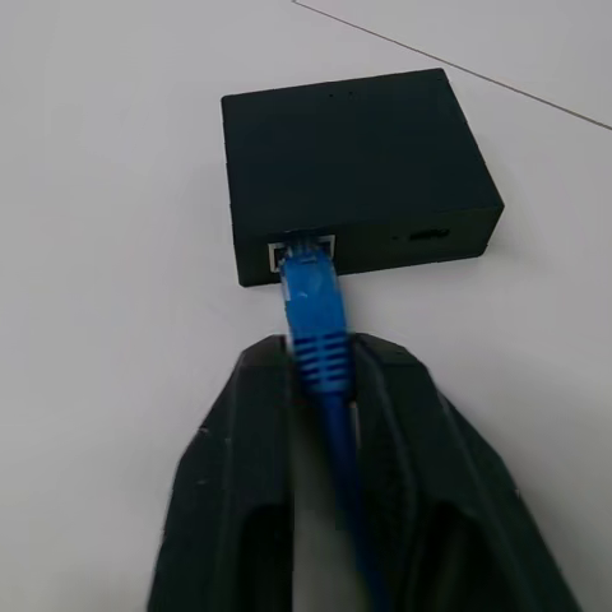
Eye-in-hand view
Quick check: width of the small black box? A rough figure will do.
54mm

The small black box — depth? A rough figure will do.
107mm

